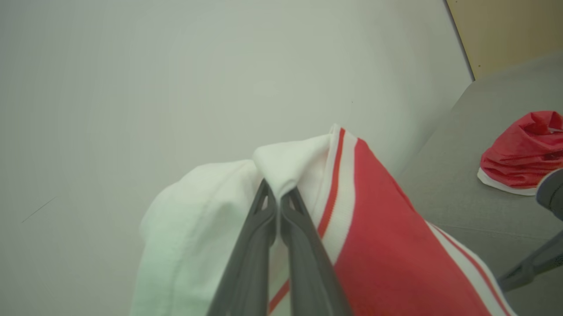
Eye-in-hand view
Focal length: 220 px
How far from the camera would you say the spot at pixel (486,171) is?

~0.449 meters

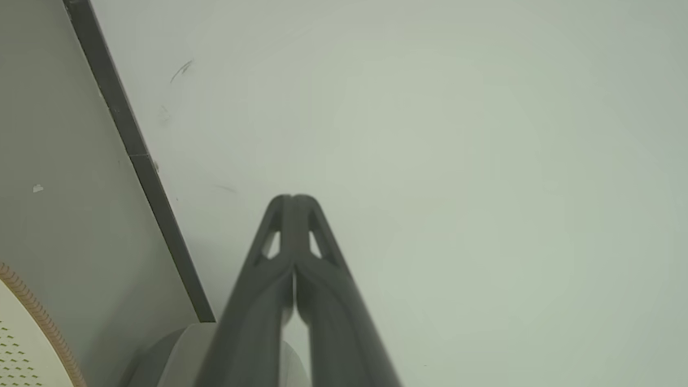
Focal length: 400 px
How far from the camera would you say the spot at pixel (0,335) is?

~0.387 meters

